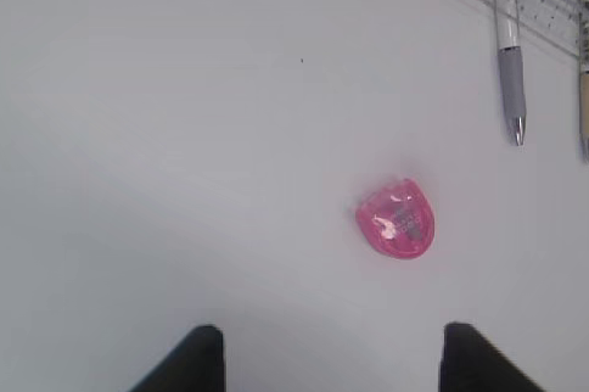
What move in the plane perpendicular to the gripper's axis makes the tool tip face the ruler head-on? Round it. Write numbers in words.
Answer: Right five inches, then up two inches.
Determine the axial distance between the fingertips and the pink pencil sharpener. Round it. Write numbers in words.
Answer: Eight inches.
How much more must the gripper move forward for its fingers to be level with the ruler? Round it. Write numbers in words.
Answer: Eleven inches.
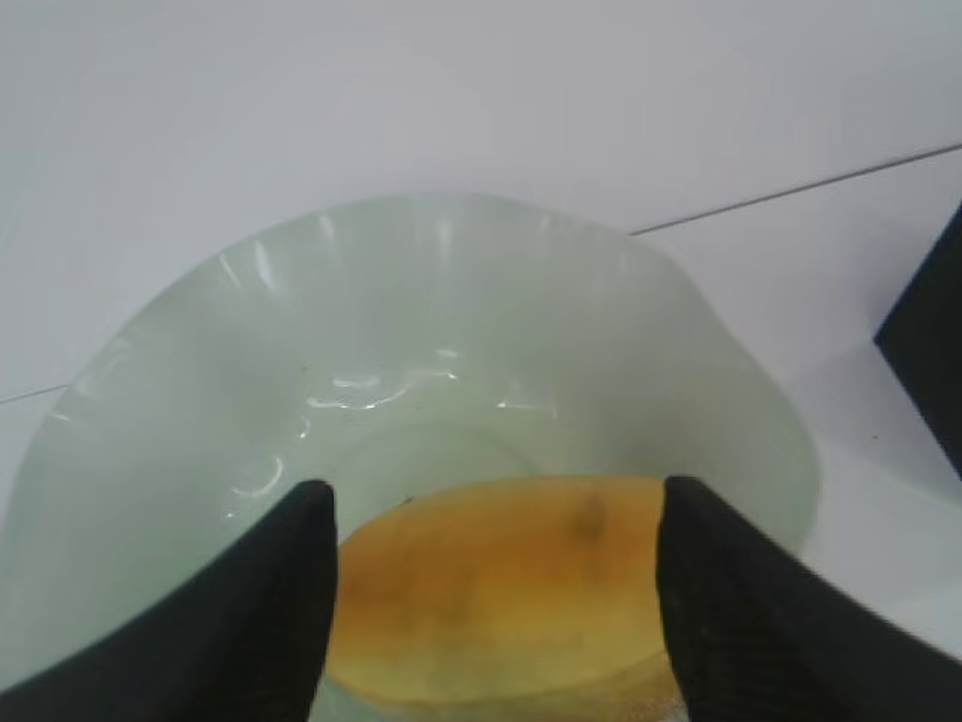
Determine the axial distance between the fingertips and the plate @ <182, 408>. Round it. Write numbers in words.
Answer: Four inches.
